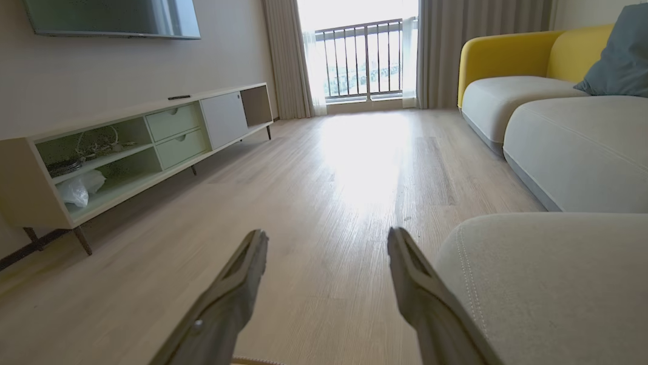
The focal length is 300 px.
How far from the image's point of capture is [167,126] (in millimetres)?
1619

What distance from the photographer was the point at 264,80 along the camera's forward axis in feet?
11.702

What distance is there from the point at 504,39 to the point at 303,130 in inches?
75.52

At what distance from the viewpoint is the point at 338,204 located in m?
1.401

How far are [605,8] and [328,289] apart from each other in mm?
2925

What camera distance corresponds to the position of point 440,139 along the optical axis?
2.240 meters

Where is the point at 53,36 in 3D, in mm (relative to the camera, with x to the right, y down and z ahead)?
(-1256, -681, 1367)

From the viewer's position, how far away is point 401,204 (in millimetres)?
1329

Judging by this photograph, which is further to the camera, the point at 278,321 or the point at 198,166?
the point at 198,166

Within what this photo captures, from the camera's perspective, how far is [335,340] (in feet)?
2.350

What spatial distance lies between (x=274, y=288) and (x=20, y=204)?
1.097m

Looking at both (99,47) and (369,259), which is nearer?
(369,259)

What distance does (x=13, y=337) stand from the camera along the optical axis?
2.783 ft

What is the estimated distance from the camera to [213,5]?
8.628ft

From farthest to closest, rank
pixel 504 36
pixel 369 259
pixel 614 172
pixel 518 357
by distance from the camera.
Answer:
pixel 504 36 → pixel 369 259 → pixel 614 172 → pixel 518 357

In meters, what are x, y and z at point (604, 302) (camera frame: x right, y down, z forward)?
(0.281, 0.120, 0.290)

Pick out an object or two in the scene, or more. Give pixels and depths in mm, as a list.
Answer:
- low TV cabinet (118,146): 1460 mm
- balcony door (365,58): 3727 mm
- seat (574,286): 319 mm

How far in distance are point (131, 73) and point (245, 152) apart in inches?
39.04
